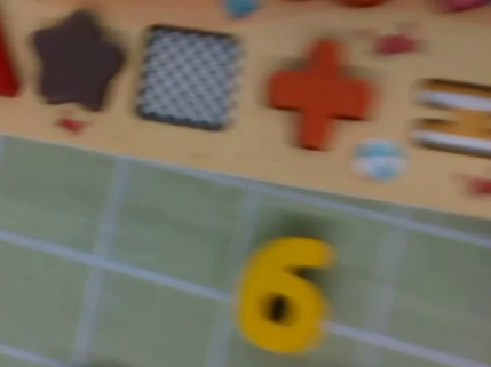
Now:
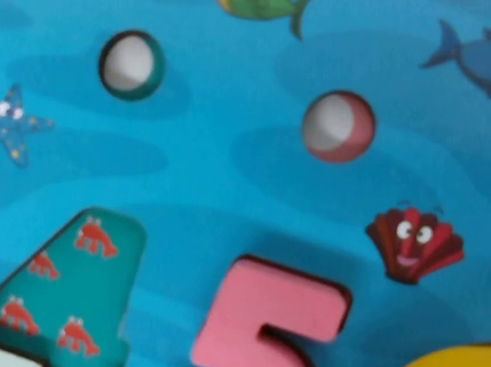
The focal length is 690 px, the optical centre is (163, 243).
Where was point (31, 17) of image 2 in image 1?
out of view
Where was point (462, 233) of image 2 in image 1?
out of view
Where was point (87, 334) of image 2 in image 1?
out of view
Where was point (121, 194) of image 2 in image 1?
out of view
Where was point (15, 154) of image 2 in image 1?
out of view
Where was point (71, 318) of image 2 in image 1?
out of view
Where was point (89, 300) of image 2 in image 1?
out of view
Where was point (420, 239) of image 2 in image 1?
out of view
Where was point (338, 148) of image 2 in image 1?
out of view
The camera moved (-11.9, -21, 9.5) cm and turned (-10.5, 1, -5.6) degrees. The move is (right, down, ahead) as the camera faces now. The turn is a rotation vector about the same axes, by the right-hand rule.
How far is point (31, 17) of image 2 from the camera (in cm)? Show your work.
Match in image 1: out of view, so can't triangulate
Estimated depth ≈ 10.8 cm
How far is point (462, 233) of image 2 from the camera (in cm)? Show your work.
Match in image 1: out of view, so can't triangulate
Estimated depth ≈ 10.1 cm
